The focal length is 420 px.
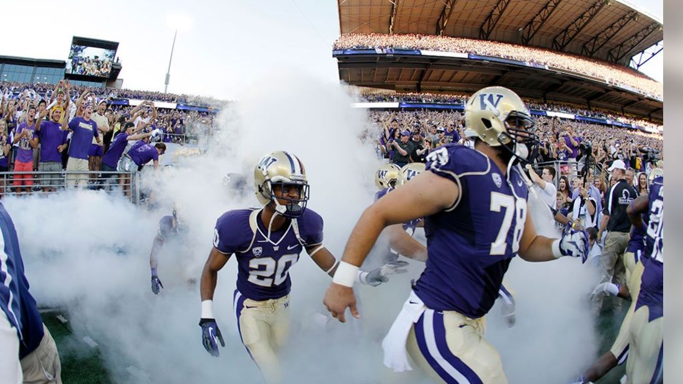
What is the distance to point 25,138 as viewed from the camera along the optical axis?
3.56 meters

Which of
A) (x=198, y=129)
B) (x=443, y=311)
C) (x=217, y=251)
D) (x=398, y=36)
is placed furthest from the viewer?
(x=198, y=129)

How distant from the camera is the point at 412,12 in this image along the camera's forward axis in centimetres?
246

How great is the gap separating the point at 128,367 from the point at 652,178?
9.56 feet

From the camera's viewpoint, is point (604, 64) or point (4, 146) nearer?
point (604, 64)

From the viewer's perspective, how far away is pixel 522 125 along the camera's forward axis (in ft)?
4.78

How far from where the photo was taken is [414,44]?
2.56 metres

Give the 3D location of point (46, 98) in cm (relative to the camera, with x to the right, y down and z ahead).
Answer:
(-230, -73, 319)

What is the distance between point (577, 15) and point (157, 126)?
5.18 m

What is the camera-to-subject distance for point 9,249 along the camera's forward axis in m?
1.34

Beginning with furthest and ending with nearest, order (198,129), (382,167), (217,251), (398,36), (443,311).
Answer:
(198,129), (382,167), (398,36), (217,251), (443,311)

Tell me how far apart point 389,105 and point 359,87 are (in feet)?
0.78

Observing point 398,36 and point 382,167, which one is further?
point 382,167

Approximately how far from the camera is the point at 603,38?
2.19 metres

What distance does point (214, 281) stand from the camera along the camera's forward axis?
83.9 inches

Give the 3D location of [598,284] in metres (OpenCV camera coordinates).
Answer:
(1.64, 0.59, 2.73)

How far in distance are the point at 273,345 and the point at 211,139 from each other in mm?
2387

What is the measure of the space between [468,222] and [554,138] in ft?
4.60

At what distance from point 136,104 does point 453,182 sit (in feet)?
13.4

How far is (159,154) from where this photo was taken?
5062 millimetres

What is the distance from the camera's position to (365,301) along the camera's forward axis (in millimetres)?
2513

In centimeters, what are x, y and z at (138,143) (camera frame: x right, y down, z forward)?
(-234, -56, 473)
